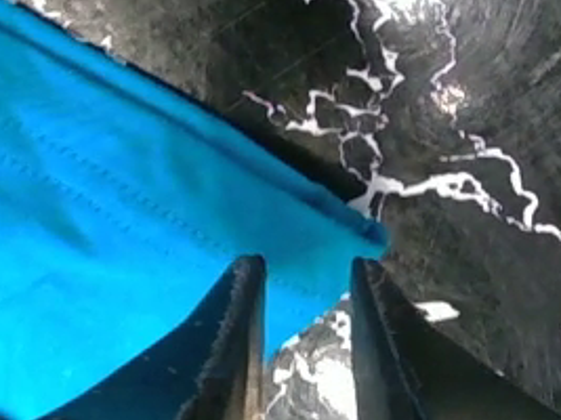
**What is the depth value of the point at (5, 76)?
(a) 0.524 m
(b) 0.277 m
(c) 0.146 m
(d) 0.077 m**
(c) 0.146 m

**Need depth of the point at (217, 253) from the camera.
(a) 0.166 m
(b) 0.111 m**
(a) 0.166 m

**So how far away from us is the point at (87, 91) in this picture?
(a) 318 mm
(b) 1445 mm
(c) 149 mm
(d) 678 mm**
(c) 149 mm

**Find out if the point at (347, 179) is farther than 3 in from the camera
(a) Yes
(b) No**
(a) Yes

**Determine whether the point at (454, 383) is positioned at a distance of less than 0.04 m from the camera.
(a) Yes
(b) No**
(b) No

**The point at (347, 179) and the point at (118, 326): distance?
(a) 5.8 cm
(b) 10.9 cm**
(a) 5.8 cm

